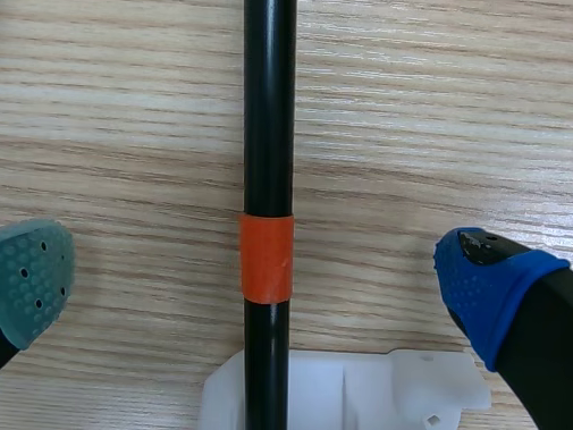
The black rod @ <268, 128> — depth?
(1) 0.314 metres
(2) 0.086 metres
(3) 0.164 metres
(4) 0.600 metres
(2)
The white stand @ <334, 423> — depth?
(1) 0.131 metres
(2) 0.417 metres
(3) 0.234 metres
(1)
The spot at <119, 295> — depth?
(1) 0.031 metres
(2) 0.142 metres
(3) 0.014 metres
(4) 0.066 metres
(2)
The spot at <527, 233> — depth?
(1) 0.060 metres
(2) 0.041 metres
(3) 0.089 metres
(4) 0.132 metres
(4)
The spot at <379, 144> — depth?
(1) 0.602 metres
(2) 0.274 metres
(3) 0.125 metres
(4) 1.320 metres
(3)
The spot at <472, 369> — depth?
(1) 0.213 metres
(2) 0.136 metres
(2)
